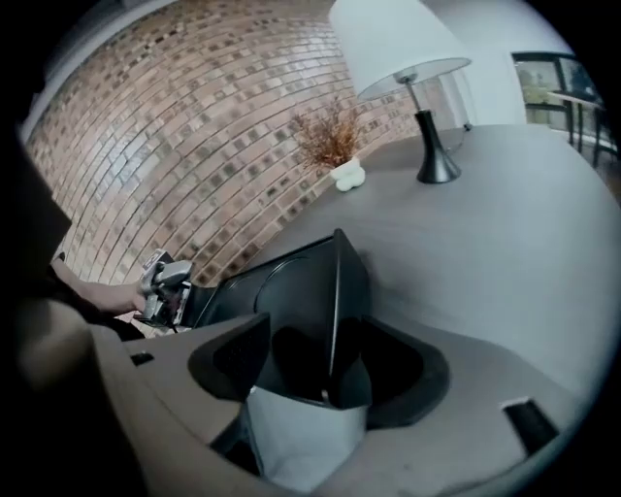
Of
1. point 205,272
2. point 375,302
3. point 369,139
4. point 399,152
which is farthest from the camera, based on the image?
point 369,139

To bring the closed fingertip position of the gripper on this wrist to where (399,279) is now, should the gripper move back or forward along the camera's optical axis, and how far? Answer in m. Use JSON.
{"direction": "forward", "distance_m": 0.049}

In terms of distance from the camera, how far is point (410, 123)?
0.891 m

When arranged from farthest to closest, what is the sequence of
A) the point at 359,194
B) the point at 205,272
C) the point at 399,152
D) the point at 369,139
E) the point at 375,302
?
the point at 369,139 > the point at 205,272 > the point at 399,152 > the point at 359,194 > the point at 375,302

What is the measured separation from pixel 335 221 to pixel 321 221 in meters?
0.054

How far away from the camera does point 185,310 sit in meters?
0.219

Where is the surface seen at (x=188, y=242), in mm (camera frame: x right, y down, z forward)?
(-495, -15, 492)

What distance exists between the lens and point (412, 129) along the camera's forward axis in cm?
91.3

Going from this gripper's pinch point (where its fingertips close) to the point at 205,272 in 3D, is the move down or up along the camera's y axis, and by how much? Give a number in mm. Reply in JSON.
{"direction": "down", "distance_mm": 61}

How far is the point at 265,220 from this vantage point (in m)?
0.620

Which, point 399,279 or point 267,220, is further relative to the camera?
point 267,220

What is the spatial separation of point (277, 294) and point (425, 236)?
200 millimetres

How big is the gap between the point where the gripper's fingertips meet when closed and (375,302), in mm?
95

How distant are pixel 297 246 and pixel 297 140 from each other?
530 millimetres

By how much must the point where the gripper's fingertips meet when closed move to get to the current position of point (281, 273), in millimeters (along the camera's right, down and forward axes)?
(-21, -27, 31)

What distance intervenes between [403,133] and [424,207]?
1.183 meters

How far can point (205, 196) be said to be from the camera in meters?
0.485

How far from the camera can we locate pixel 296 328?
0.096 m

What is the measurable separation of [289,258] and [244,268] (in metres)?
0.413

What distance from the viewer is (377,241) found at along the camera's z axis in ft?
0.723

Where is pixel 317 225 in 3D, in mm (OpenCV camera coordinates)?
(18, -54, 387)

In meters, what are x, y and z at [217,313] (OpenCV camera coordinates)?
(-0.113, 0.082, 0.151)

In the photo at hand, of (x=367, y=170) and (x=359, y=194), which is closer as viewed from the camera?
(x=359, y=194)

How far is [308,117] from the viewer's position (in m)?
0.571

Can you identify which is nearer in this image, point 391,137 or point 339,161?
point 339,161

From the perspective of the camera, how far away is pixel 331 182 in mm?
712

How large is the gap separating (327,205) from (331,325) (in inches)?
16.46
